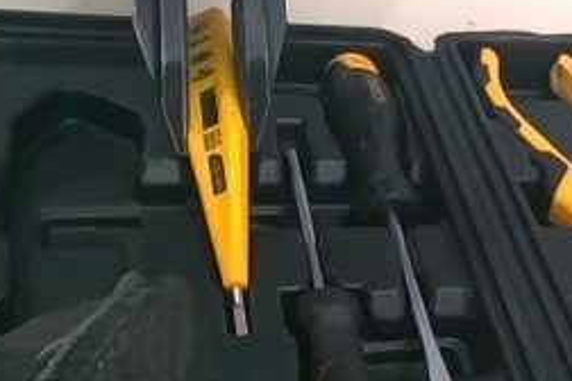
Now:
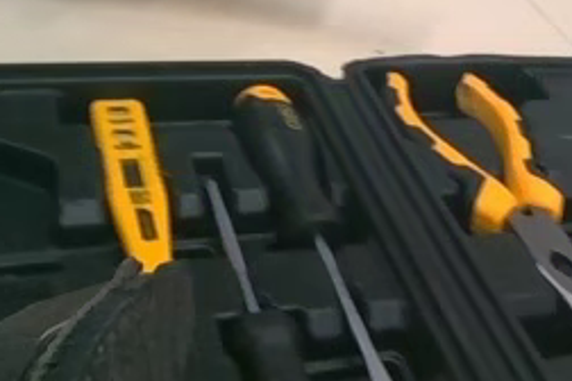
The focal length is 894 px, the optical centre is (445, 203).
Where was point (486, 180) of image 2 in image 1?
[569, 169]
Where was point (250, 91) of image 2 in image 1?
[340, 59]
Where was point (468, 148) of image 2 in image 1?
[554, 134]
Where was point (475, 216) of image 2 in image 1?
[554, 207]
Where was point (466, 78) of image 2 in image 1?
[561, 58]
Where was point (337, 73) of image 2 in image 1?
[428, 45]
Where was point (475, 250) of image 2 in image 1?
[547, 243]
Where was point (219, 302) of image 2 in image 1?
[284, 275]
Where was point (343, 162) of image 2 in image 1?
[422, 139]
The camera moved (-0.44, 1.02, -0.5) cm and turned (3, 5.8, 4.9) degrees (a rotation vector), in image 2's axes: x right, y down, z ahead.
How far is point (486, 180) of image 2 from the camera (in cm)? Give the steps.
Same point in image 1: (569, 169)
Lens distortion: small
With the camera's turn undone = (569, 169) rotated by (-3, -5.8, -4.9) degrees = (476, 209)
Shift in y = 209 − 180 = 29 px
Pixels from centre = 209 − 203 = 6 px
Depth = (focal length × move down − pixels from centre × move ahead) ÷ shift = (894 × 1.02 − 6 × (-0.5)) ÷ 29 = (911.88 − (-3)) ÷ 29 = 914.88 ÷ 29 = 31.5 cm
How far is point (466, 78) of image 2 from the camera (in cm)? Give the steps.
Same point in image 1: (561, 58)
Lens distortion: small
With the camera's turn undone = (561, 58) rotated by (-3, -5.8, -4.9) degrees = (459, 101)
Shift in y = 101 − 78 = 23 px
Pixels from centre = 101 − 203 = -102 px
Depth = (focal length × move down − pixels from centre × move ahead) ÷ shift = (894 × 1.02 − (-102) × (-0.5)) ÷ 23 = (911.88 − 51) ÷ 23 = 860.88 ÷ 23 = 37.4 cm
